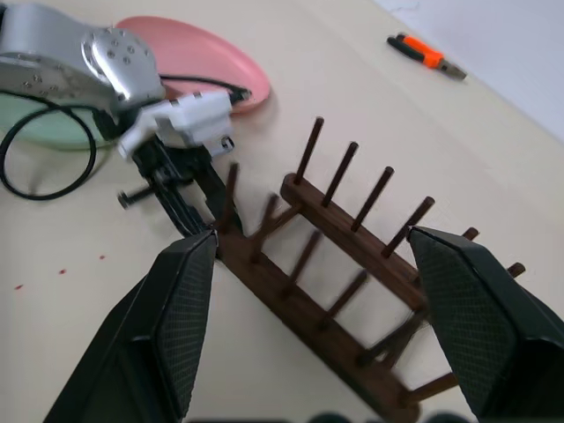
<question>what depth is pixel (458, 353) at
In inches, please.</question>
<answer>3.1</answer>
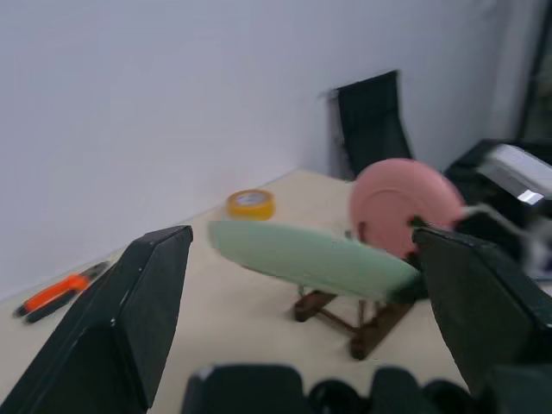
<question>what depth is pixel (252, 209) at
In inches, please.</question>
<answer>28.0</answer>
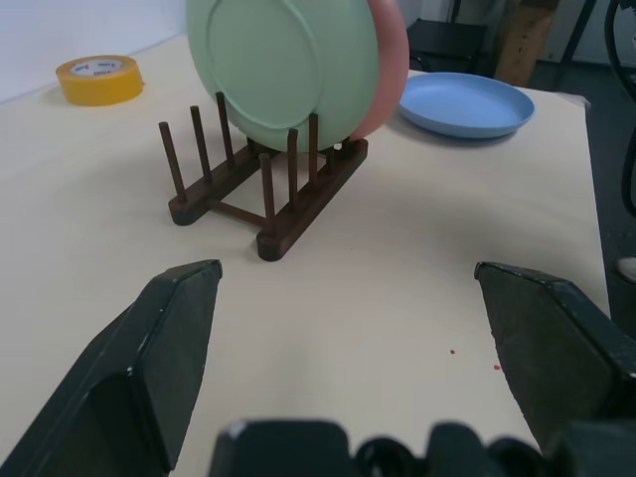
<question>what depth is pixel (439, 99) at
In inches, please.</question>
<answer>21.6</answer>
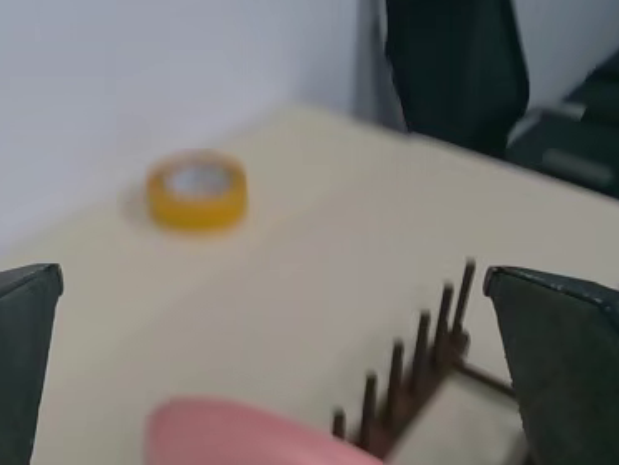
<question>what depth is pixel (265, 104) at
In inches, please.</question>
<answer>34.2</answer>
